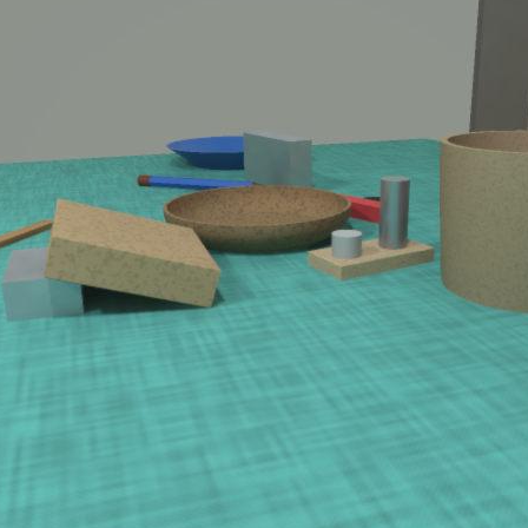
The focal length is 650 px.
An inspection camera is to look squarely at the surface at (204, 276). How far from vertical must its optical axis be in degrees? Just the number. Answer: 90
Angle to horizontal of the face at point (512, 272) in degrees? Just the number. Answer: 85
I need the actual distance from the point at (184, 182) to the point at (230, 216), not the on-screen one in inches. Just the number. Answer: 5
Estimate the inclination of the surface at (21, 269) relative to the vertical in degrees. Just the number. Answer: 90
